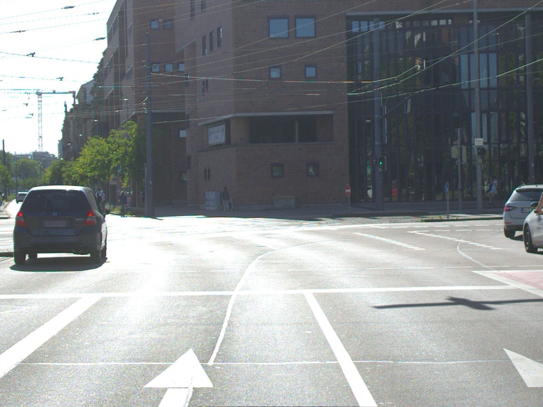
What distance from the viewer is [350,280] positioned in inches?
706

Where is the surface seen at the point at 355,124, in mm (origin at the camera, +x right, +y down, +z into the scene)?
(5693, -5310, 78636)

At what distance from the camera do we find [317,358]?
1010 cm

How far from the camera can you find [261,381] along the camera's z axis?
8913 mm

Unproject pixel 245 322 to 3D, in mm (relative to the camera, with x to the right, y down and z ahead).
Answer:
(-290, 1298, 12798)

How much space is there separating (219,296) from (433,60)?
206 feet

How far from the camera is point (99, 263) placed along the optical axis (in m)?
22.3

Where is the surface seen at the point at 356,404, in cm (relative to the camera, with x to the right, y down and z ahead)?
(59, 137, 801)

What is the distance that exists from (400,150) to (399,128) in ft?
4.76

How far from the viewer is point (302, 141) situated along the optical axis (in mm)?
78732

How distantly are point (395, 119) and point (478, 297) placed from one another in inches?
2187

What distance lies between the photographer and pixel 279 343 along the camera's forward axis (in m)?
11.1

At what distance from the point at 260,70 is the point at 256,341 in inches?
2694

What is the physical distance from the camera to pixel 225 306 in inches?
562

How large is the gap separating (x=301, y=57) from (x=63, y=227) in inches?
2291

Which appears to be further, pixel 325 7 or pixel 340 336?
pixel 325 7

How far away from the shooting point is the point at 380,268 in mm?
20508

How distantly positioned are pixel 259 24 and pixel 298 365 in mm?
70264

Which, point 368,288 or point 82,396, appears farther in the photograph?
point 368,288

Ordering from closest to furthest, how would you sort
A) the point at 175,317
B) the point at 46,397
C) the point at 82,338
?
the point at 46,397
the point at 82,338
the point at 175,317

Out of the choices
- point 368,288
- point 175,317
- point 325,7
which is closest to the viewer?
point 175,317

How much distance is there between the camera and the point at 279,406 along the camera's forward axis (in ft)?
26.4

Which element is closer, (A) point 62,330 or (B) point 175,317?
(A) point 62,330
